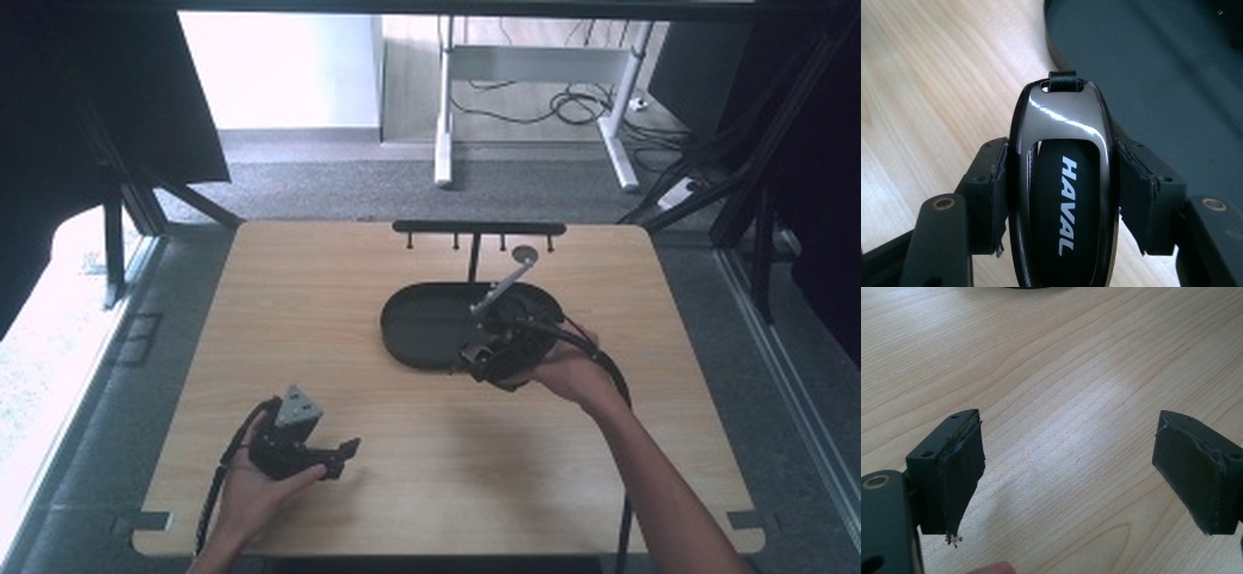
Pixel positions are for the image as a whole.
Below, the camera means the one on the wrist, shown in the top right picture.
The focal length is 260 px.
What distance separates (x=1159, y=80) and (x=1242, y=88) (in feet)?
0.23

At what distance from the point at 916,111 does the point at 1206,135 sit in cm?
25.6

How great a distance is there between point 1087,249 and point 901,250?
0.05 metres

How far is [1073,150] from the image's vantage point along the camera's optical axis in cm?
8.5

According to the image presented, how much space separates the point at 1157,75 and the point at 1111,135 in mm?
175

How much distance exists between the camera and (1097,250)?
83 millimetres

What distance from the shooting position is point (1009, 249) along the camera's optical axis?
21.1 cm

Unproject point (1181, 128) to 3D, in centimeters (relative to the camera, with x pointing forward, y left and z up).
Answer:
(22.6, -11.0, 1.3)

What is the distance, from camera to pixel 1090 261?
0.273 ft

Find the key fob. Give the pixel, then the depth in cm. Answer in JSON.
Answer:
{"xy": [1062, 184], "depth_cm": 8.4}

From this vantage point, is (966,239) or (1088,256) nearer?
(966,239)

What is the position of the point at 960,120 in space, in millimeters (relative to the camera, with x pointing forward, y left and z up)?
(230, 82, 21)

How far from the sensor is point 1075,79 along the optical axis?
93 millimetres

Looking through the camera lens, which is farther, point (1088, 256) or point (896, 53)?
point (896, 53)

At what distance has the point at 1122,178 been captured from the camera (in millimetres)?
86

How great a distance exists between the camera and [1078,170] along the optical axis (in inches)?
3.31

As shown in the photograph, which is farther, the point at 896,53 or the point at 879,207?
the point at 896,53

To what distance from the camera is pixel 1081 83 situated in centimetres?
9.4
